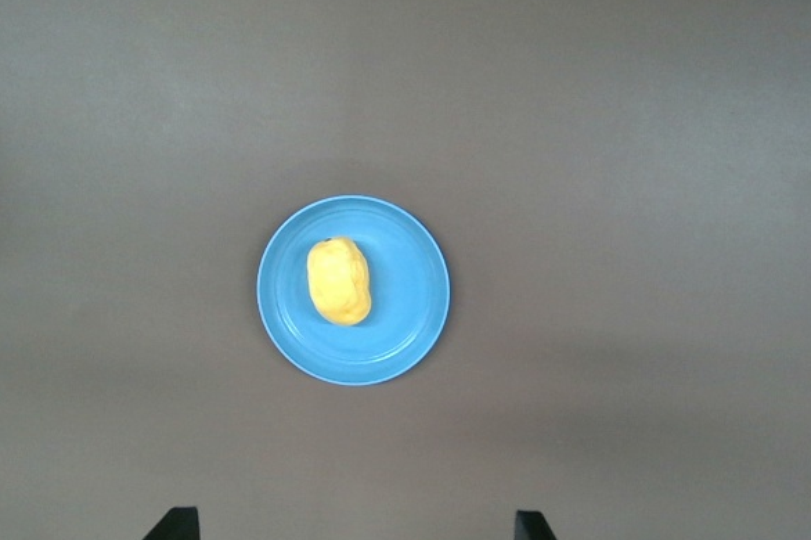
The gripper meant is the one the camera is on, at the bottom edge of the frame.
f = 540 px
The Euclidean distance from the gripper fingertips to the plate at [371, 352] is 42.1cm.
